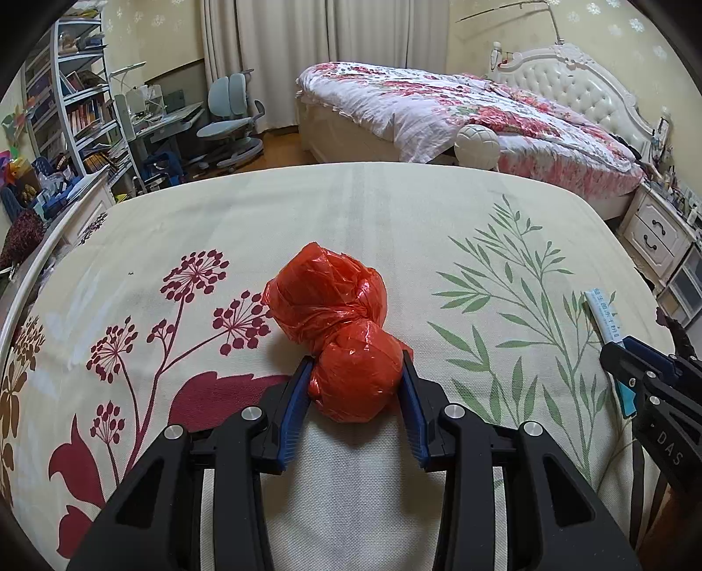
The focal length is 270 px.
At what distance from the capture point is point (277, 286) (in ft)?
0.357

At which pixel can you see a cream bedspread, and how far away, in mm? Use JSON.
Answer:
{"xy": [351, 211], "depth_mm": 209}

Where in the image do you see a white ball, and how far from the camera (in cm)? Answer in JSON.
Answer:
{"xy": [477, 143], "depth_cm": 39.6}

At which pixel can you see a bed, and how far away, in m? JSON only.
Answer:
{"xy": [461, 110], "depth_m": 0.471}

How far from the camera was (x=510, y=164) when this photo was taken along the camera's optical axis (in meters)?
0.487

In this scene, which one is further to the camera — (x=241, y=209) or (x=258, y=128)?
(x=258, y=128)

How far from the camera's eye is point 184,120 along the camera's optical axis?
129.8cm

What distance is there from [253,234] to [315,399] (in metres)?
0.145

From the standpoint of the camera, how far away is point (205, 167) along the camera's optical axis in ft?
5.876

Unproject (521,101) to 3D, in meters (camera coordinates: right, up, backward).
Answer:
(1.081, 1.242, -1.126)

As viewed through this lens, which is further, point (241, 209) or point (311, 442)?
point (241, 209)

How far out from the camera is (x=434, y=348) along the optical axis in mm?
130

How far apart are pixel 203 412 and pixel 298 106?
2.092 m

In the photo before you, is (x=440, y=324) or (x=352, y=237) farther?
(x=352, y=237)

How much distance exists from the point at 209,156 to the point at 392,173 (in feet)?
7.765

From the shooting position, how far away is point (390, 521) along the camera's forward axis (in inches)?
3.09

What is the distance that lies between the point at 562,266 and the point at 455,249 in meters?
0.097

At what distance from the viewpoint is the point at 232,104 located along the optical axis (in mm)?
1632

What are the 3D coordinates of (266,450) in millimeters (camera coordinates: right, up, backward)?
(-24, -43, -62)

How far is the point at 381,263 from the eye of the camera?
17.0cm

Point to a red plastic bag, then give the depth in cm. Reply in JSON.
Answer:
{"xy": [334, 316], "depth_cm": 10.4}
